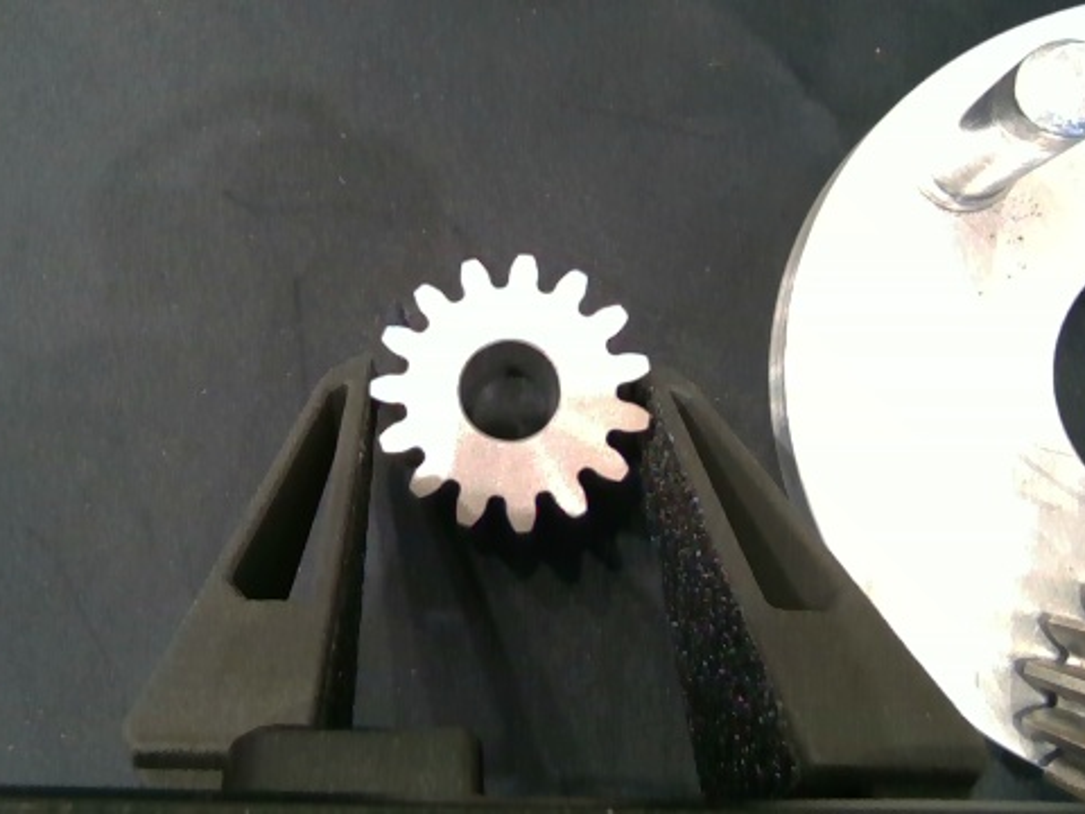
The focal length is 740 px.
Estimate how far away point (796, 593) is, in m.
0.08
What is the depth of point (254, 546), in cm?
8.3
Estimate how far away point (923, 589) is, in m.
0.12
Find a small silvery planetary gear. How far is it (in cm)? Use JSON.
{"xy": [509, 342], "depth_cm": 11.3}
